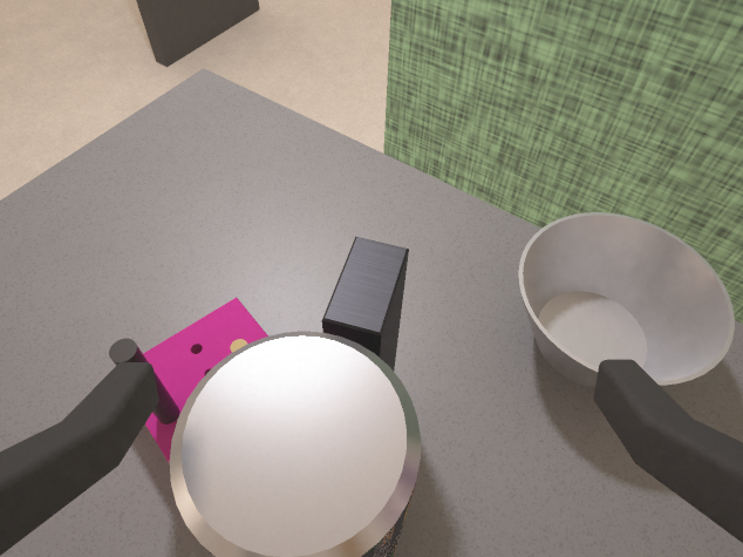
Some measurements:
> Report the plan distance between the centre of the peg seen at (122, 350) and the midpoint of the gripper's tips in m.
0.09
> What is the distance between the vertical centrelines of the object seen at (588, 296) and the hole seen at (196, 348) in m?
0.21
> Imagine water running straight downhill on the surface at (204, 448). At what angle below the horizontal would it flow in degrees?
0
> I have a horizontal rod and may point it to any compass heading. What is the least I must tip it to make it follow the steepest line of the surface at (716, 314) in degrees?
69
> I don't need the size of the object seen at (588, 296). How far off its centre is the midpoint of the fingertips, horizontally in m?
0.16
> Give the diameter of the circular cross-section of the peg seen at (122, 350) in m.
0.01
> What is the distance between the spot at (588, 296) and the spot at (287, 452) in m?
0.23
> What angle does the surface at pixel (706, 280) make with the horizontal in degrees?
70
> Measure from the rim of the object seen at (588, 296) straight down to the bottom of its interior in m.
0.04
